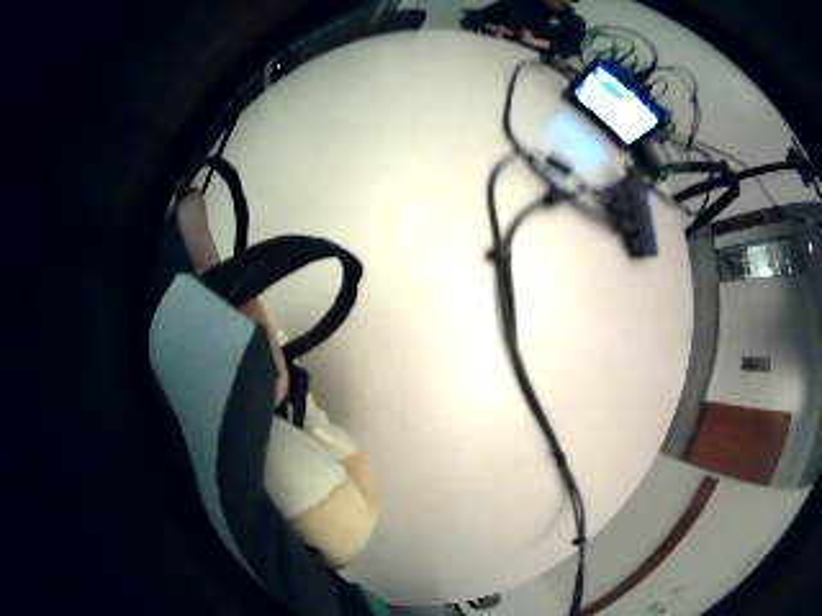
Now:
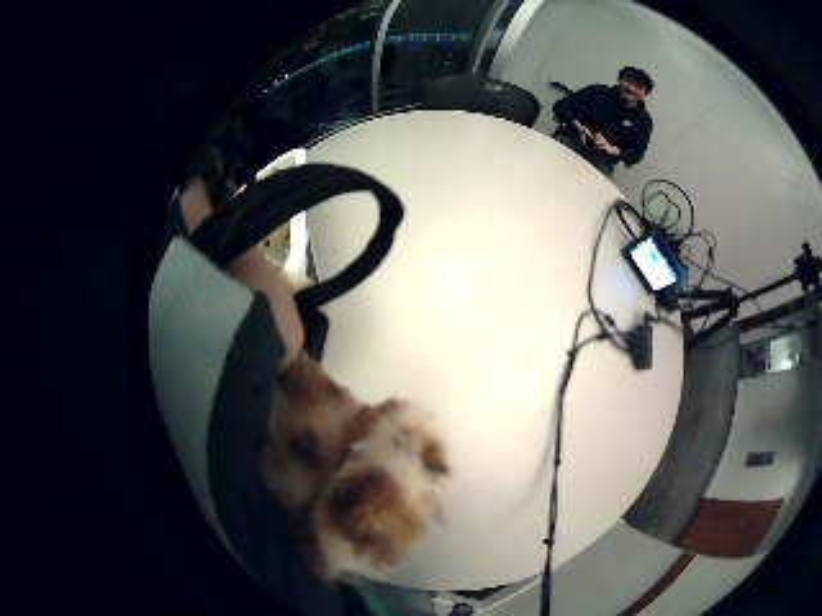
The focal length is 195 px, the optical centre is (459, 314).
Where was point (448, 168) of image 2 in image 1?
out of view
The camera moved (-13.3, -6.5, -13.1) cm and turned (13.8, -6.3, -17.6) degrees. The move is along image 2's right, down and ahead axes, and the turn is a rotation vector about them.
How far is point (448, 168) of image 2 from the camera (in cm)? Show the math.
In image 1: out of view, so can't triangulate
Depth ≈ 29.5 cm
